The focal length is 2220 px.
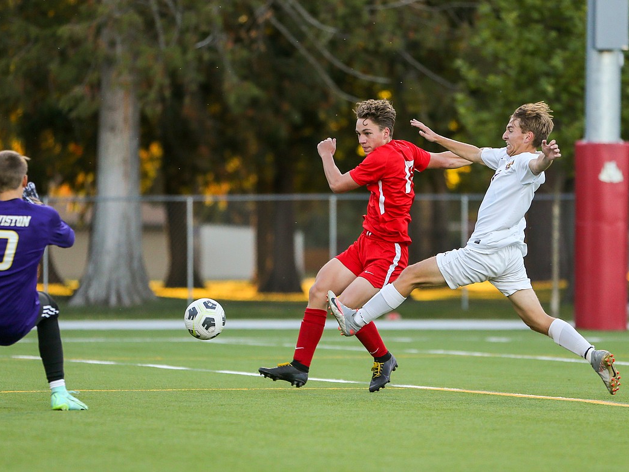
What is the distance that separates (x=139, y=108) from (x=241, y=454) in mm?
36645

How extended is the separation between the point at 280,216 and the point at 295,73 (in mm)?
12207

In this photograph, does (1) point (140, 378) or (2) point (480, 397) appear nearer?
(2) point (480, 397)

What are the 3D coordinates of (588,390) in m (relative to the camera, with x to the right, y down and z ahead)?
(2.29, 1.29, 18.62)

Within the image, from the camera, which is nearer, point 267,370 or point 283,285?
point 267,370

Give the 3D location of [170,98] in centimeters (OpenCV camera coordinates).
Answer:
(-353, -338, 5461)

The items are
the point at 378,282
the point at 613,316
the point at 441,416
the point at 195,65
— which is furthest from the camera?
the point at 195,65

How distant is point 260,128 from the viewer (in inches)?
2278

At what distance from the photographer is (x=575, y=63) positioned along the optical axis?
137 feet

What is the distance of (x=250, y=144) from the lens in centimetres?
5977

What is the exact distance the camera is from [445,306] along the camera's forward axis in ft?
180

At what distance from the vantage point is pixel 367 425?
13.9 meters

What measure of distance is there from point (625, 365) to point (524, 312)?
7024 millimetres

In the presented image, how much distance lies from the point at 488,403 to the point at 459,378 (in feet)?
14.9

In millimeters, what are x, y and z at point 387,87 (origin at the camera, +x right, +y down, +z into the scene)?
(1849, -3736, 55978)

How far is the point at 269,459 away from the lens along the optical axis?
11.4m

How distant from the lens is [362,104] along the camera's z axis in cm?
1780

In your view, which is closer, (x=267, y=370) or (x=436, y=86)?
(x=267, y=370)

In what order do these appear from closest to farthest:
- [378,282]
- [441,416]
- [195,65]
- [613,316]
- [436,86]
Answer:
[441,416] → [378,282] → [613,316] → [195,65] → [436,86]

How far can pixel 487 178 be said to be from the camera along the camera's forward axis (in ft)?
188

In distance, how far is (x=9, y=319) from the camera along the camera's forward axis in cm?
1394

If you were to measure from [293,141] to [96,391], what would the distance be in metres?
45.0

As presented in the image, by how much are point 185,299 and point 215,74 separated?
530 cm
